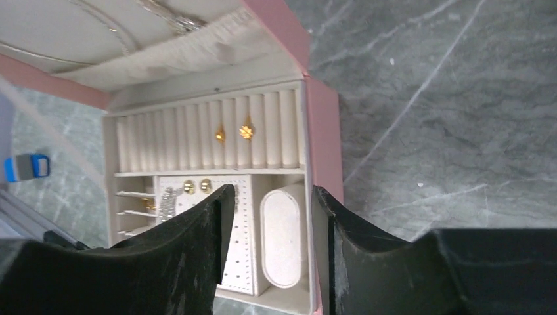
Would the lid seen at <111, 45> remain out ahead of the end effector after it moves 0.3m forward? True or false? false
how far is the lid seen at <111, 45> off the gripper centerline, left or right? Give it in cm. left 11.8cm
